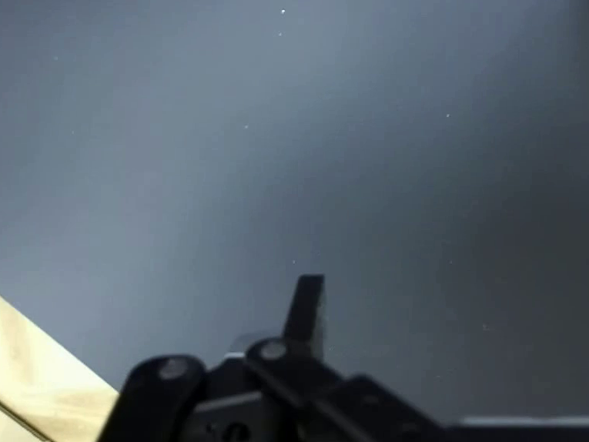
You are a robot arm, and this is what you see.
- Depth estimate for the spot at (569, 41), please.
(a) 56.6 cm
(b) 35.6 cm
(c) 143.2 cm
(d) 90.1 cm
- (b)
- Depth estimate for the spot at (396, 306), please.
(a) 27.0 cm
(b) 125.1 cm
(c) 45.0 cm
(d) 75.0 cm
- (c)
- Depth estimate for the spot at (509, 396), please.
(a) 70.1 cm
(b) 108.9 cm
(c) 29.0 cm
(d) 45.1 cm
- (d)
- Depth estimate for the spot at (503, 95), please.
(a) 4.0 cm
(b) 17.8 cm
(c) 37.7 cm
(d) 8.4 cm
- (c)
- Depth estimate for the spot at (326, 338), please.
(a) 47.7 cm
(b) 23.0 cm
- (a)
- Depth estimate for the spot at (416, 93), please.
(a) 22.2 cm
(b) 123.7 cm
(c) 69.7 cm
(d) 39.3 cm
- (d)
